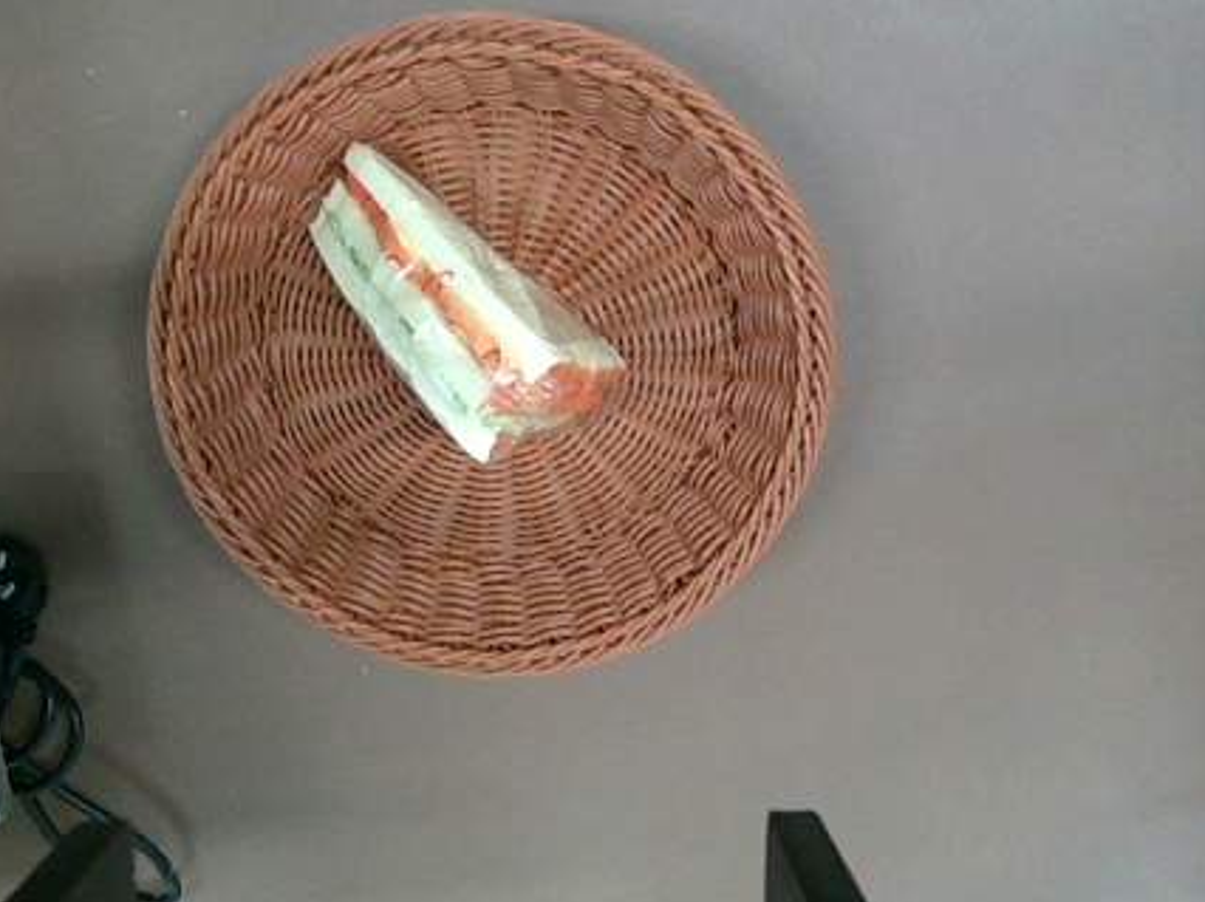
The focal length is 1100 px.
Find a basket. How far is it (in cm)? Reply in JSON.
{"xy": [555, 558], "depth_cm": 54.3}
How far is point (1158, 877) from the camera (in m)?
0.630
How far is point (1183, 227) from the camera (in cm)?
51.9
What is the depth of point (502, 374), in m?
0.399
